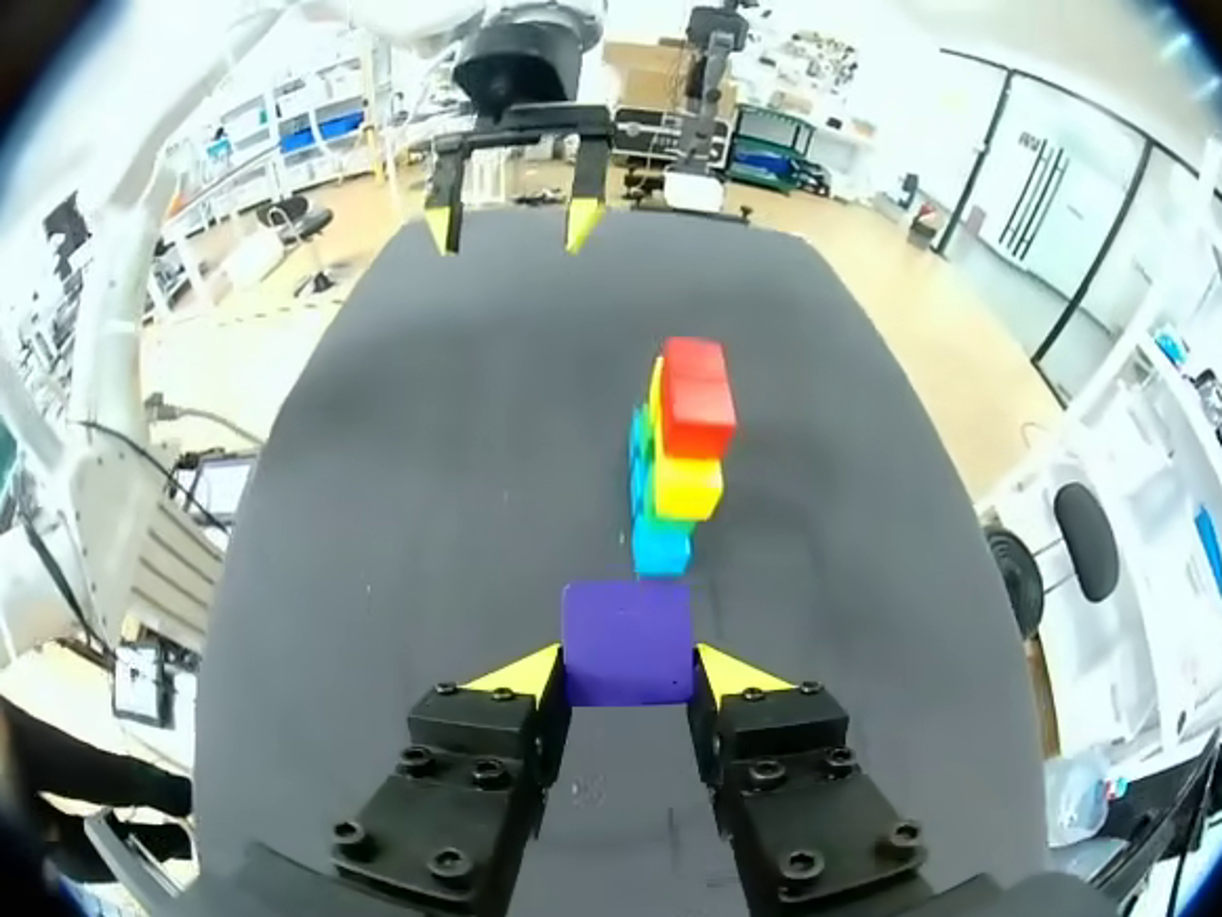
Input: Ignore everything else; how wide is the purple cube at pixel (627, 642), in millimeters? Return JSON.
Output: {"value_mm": 29}
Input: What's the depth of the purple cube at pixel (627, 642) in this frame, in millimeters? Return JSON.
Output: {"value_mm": 95}
